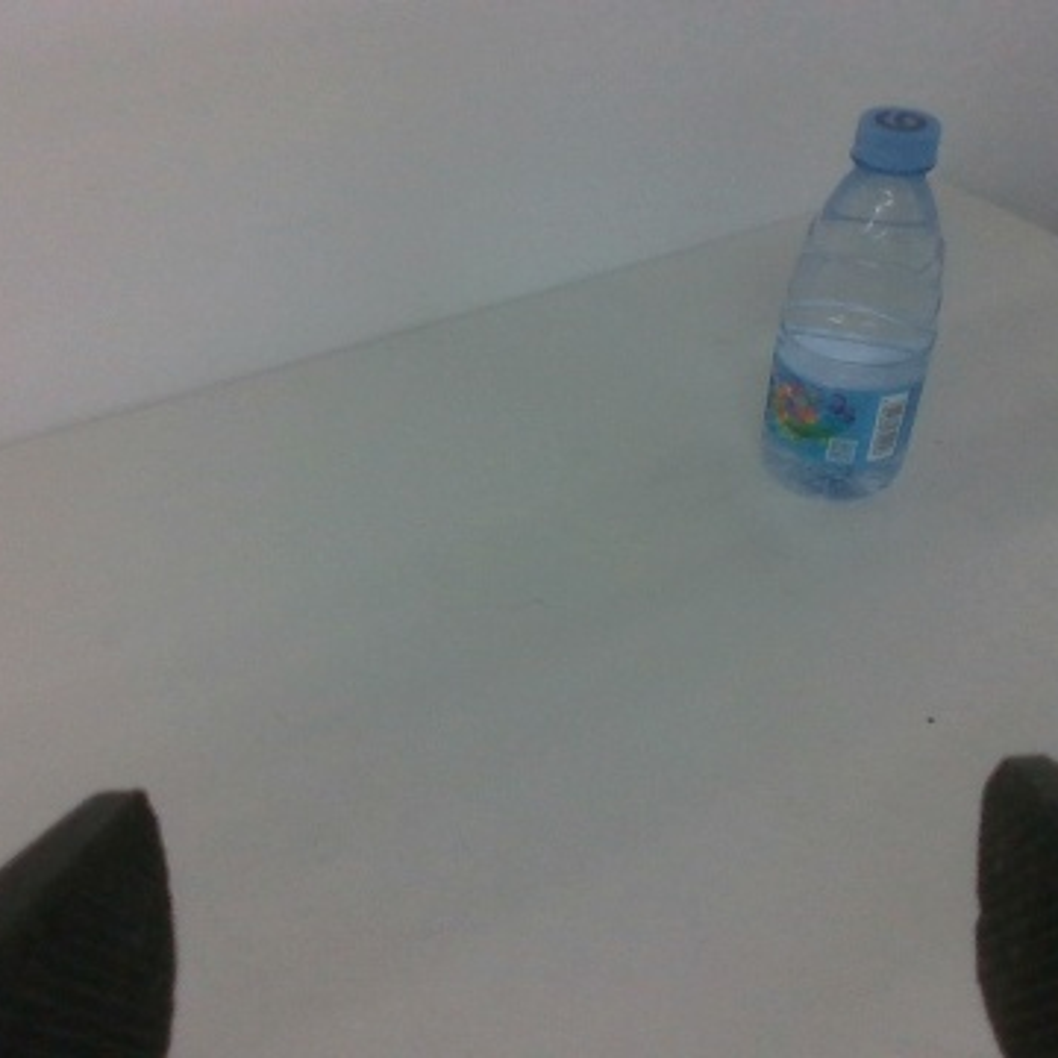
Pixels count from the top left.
Q1. How far should the jaws open to grab the bottle @ (862, 310), in cm? Number only.
A1. 6.1

Q2. Estimate the distance between the camera and the bottle @ (862, 310). Answer in cm. Number only.
A2. 53.1

Q3. Work out how long the bottle @ (862, 310) is. Answer in cm. Number only.
A3. 16.5

